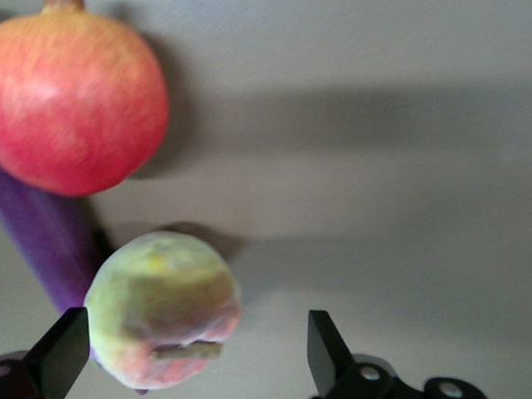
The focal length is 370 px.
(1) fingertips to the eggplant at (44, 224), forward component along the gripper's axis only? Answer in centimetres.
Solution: 3.7 cm
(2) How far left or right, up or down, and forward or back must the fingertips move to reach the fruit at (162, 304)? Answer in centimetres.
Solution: 1.8 cm left / 0.5 cm up / 0.3 cm forward
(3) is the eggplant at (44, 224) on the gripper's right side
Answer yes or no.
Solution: No
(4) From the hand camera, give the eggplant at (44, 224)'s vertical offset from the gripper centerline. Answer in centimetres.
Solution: 3.4 cm up
